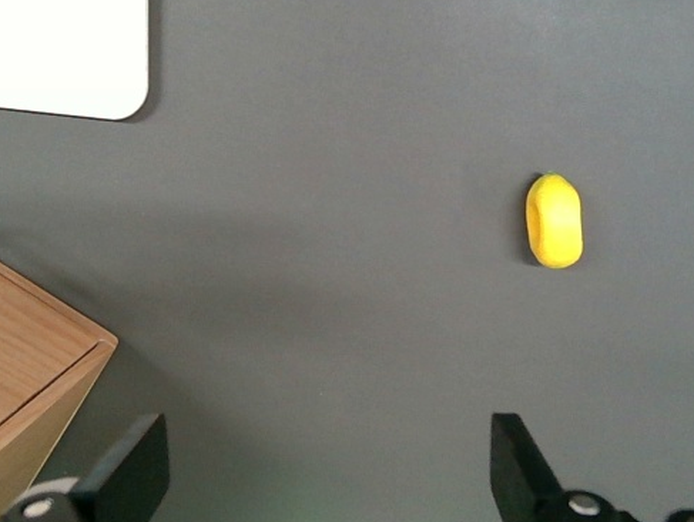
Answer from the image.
Can the camera see the cream tray right now? Return a boolean.
Answer: true
Which one's nearer, the spot at pixel (587, 511) or the spot at pixel (553, 297)?
Answer: the spot at pixel (587, 511)
how much further back is the spot at pixel (324, 492) compared to the spot at pixel (50, 73)
Round it. Say it as you would aloud.
Answer: twelve centimetres
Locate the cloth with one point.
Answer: not in the image
